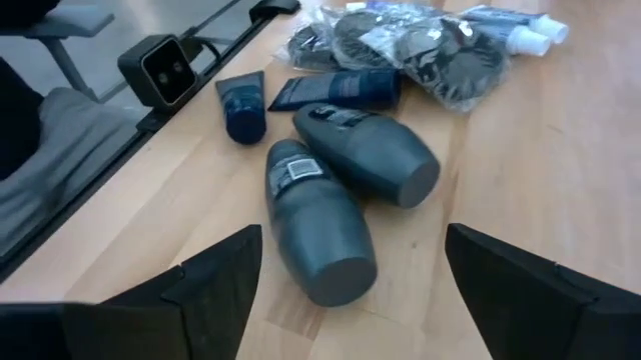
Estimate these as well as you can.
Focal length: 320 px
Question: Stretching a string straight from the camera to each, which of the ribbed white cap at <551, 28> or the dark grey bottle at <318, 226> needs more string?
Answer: the ribbed white cap

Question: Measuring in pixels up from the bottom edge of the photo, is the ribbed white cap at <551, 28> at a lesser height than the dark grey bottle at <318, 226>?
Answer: no

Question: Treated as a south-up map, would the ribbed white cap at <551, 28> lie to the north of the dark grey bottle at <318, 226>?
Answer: no

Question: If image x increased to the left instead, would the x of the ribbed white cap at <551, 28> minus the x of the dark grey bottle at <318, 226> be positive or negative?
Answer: negative

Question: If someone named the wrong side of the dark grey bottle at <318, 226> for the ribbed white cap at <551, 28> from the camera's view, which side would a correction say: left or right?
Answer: right

